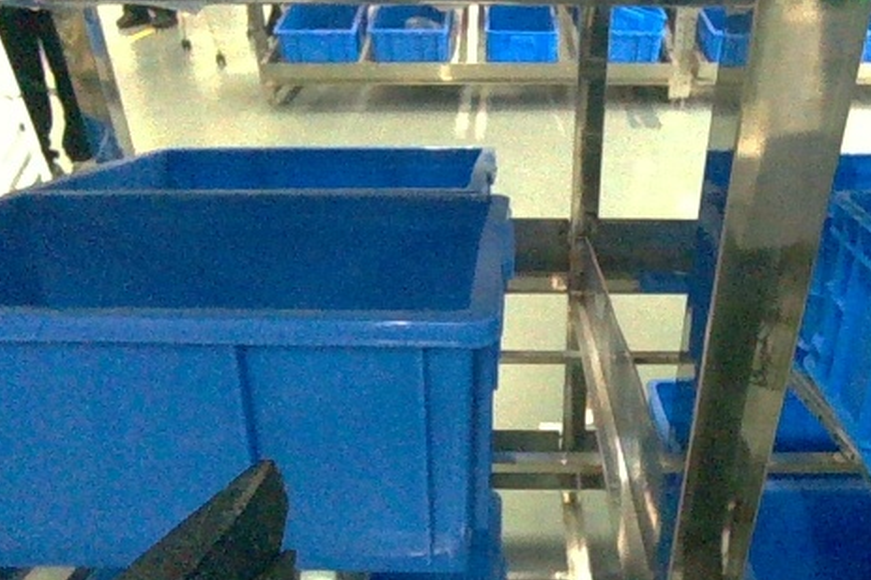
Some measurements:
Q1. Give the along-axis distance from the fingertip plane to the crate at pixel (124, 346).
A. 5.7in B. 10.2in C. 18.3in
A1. B.

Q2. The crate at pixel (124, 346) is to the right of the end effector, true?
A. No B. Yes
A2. A.

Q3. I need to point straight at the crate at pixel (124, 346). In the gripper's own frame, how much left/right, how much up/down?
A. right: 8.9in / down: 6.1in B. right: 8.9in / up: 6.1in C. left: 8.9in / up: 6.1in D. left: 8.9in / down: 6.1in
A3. D.

